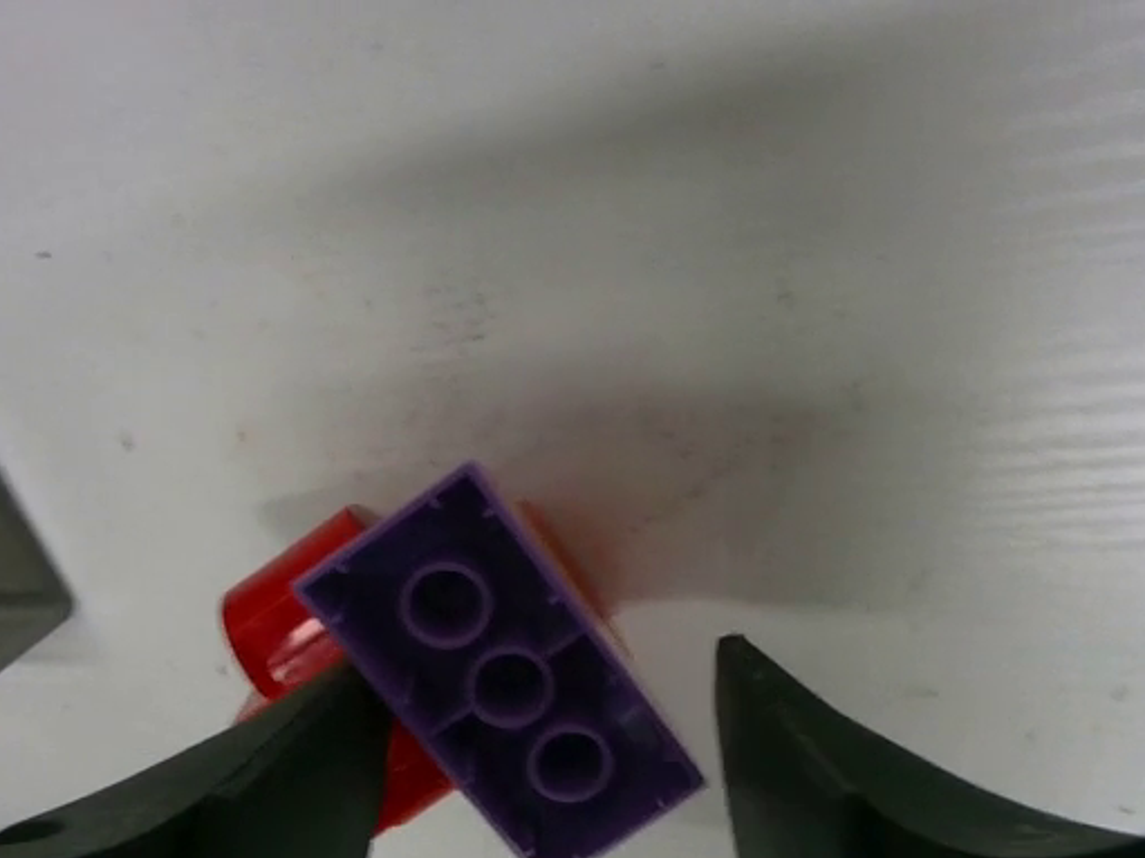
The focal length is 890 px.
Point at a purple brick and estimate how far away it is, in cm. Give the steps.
Position in the image: (449, 605)
Edges: (381, 522), (626, 836)
Apparent size = √((626 - 381)² + (836 - 522)²) = 398 px
Actual size ≈ 6.2 cm
Distance = focal length × actual size / apparent size = 890 × 6.2 / 398 = 13.9 cm
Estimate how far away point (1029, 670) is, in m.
0.15
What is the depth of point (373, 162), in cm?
14.3
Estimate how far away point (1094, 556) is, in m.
0.14
